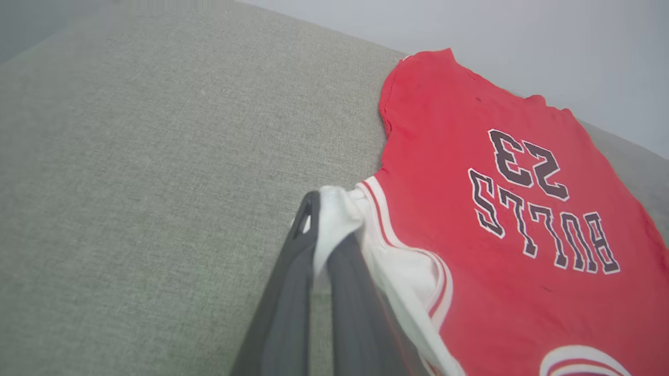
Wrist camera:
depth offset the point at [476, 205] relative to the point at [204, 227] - 5.6 centimetres
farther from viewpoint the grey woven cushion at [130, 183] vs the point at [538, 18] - the point at [538, 18]
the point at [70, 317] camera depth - 12.8 centimetres
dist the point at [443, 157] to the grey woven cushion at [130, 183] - 26.0 centimetres
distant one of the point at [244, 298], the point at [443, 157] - the point at [443, 157]
